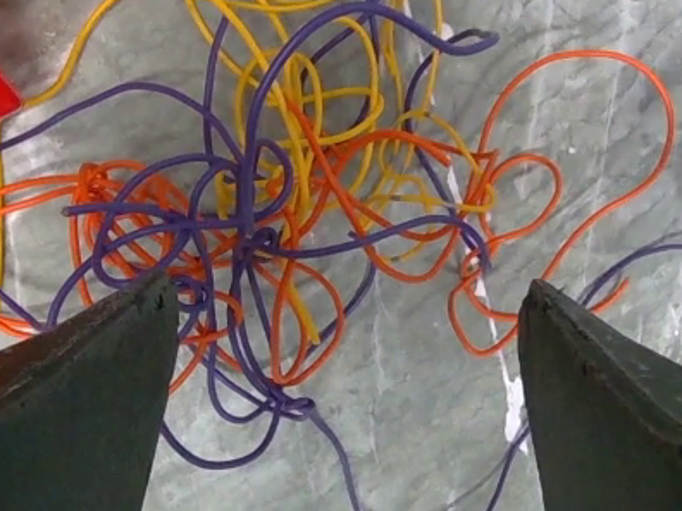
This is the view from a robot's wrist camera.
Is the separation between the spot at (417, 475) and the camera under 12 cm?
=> no
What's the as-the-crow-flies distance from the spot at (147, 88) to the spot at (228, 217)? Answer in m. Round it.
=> 0.04 m
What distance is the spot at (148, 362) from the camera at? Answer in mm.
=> 131 mm
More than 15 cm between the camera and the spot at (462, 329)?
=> yes
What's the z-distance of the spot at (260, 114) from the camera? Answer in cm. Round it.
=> 21 cm
